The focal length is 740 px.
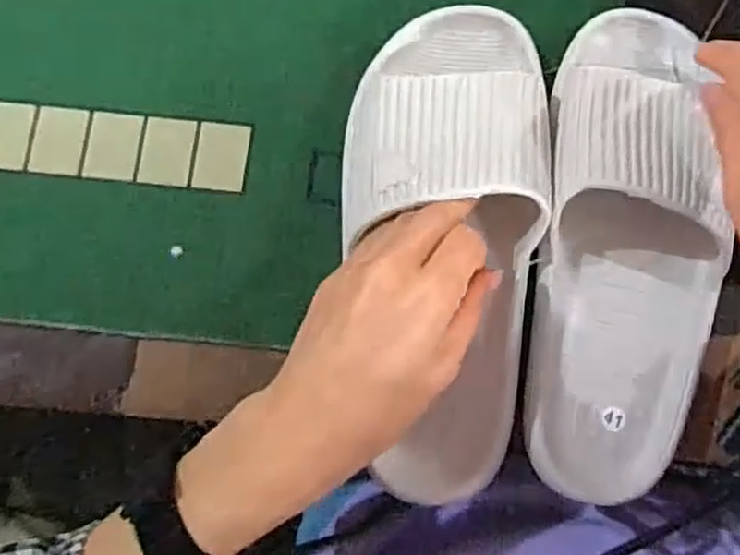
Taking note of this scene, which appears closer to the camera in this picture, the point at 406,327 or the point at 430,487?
the point at 406,327

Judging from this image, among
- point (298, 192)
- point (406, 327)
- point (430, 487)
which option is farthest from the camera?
point (298, 192)

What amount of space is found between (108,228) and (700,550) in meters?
0.40

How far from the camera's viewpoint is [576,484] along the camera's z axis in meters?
0.37

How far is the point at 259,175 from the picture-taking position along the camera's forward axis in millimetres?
428

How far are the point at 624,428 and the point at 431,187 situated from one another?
160 mm

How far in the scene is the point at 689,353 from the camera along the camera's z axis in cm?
36.9

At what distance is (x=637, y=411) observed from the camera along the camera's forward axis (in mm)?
372

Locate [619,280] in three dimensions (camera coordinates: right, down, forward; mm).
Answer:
(135, 1, 385)

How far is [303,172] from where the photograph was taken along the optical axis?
0.42 meters

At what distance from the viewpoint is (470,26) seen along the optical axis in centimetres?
41.1

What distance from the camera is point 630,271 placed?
1.269 ft

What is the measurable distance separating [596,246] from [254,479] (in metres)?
0.21

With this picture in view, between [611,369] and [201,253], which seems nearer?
[611,369]

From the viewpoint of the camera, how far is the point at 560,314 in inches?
14.92

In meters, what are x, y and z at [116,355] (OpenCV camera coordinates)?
(-0.135, 0.042, 0.425)

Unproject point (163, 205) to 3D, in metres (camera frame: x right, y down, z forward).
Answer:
(-0.115, -0.042, 0.435)

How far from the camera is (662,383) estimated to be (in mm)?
371

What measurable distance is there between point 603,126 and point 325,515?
320 millimetres

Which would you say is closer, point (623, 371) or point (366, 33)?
point (623, 371)

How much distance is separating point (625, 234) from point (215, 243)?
9.01 inches

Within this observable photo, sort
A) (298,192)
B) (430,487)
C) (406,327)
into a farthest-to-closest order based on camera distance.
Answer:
(298,192) > (430,487) > (406,327)

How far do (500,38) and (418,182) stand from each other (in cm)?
11.0
